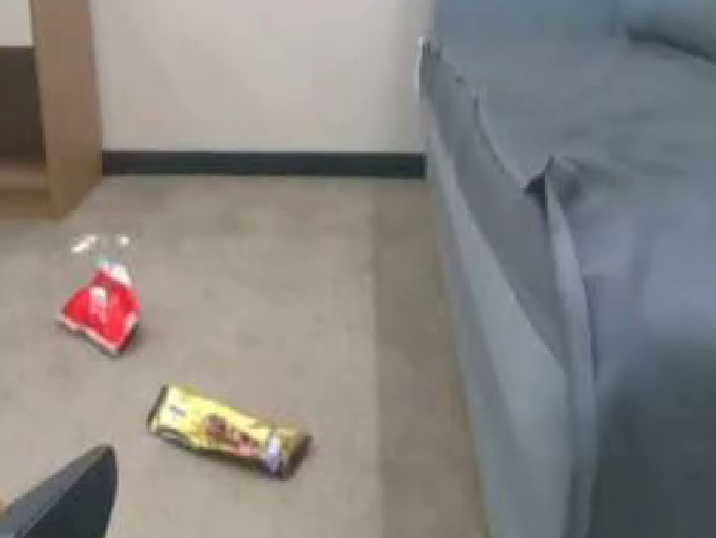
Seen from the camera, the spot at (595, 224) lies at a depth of 47.8 centimetres.
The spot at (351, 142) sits 195.5 centimetres from the camera.
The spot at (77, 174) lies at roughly 177.6 centimetres from the camera.
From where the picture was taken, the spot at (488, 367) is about 66.0 centimetres away.
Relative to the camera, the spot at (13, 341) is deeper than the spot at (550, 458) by 72.1 centimetres.
